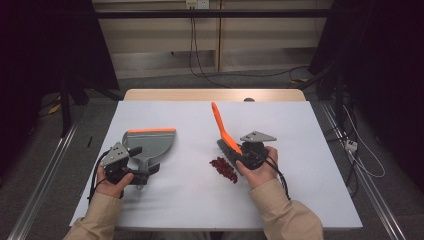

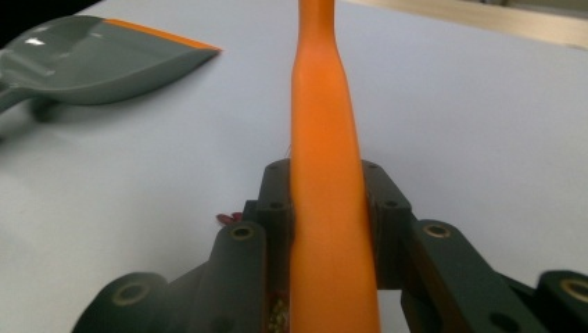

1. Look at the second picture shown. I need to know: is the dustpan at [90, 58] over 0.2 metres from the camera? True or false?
True
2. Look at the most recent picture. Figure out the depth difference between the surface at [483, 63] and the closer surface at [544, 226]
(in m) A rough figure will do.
0.09 metres
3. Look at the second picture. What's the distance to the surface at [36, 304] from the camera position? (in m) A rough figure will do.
0.16 metres
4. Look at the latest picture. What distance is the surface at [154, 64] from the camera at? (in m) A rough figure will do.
0.25 metres
